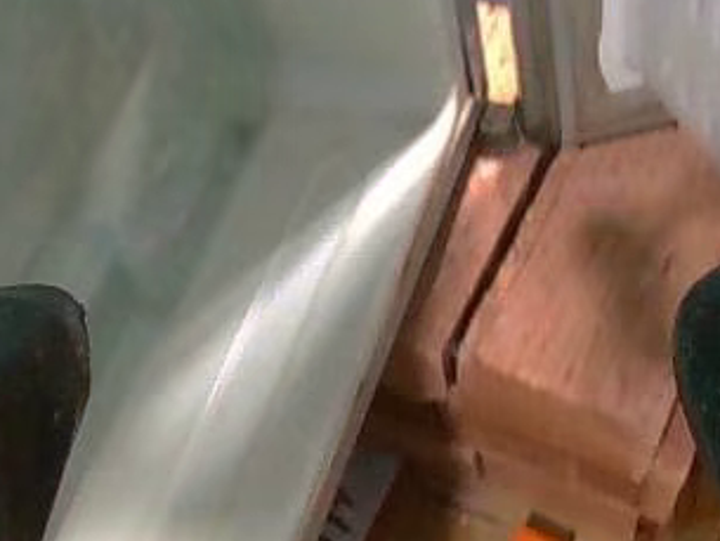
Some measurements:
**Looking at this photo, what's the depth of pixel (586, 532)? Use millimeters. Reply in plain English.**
It's 577 millimeters away.

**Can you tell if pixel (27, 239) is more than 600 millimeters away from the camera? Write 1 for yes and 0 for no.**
0

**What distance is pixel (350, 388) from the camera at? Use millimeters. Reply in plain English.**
That's 389 millimeters.

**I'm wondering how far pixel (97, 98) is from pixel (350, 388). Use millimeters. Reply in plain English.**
Somewhere around 152 millimeters.

